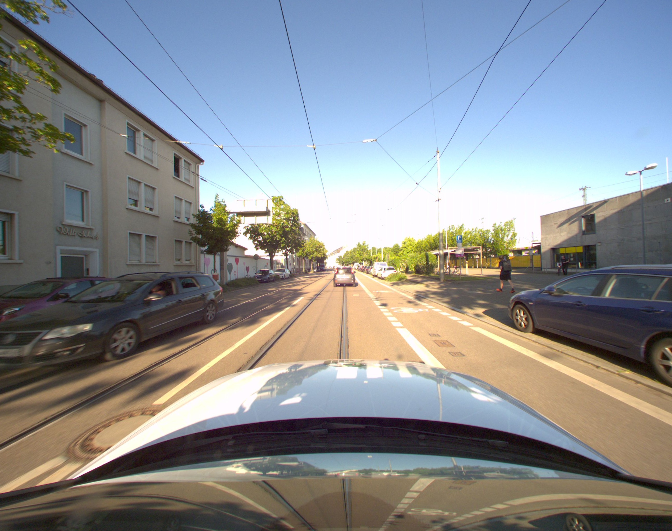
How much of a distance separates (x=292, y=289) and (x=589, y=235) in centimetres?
2880

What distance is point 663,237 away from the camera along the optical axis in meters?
18.8

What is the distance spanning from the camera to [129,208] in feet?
46.3

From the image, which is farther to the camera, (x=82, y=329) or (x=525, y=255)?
(x=525, y=255)

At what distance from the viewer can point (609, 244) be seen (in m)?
22.6

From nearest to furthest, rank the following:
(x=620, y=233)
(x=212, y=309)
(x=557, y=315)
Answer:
(x=557, y=315)
(x=212, y=309)
(x=620, y=233)

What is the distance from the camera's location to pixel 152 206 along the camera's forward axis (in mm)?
16158

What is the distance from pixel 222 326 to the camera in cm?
672

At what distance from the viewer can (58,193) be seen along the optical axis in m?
10.9

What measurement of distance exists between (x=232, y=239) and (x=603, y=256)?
32430 mm

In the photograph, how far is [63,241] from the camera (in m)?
11.1

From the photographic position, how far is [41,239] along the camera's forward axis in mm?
10056

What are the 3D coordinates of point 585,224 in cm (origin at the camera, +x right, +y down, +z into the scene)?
(2434, -384, 2496)

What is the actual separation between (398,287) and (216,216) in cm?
1341

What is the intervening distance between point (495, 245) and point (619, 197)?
825 inches

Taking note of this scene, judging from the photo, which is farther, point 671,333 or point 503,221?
point 503,221

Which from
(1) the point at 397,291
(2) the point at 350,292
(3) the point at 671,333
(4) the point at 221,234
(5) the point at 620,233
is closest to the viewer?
(3) the point at 671,333

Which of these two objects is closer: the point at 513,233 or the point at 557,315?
the point at 557,315

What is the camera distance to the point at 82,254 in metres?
12.0

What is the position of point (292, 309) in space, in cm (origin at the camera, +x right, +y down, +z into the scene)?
(-171, 160, 889)

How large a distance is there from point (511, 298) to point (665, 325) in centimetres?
294

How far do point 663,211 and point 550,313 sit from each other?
24.8 metres

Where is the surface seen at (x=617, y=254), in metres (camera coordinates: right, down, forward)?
(24.27, -0.80, 22.06)
